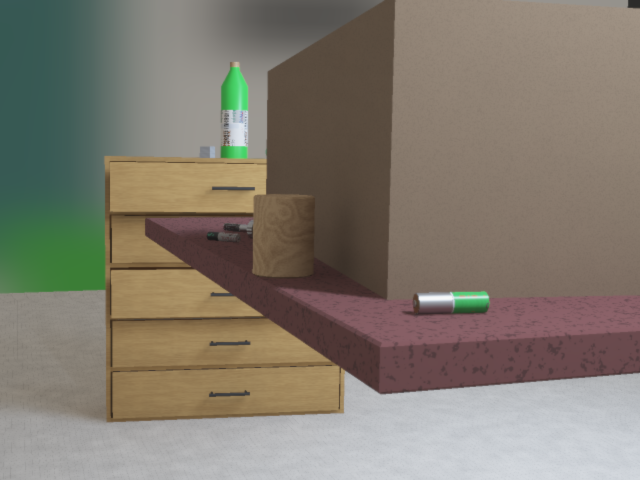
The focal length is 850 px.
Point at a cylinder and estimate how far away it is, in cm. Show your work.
Position in the image: (283, 235)
Edges: (284, 194), (284, 278)
Size in the image = 278 - 194 = 84 px
Actual size ≈ 7.1 cm
Distance from the camera = focal length × actual size / size in the image = 850 × 7.1 / 84 = 71.8 cm
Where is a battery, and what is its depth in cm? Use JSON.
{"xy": [223, 237], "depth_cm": 101.1}
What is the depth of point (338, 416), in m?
2.775
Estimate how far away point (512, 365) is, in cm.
50.9
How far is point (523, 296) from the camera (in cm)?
64.8
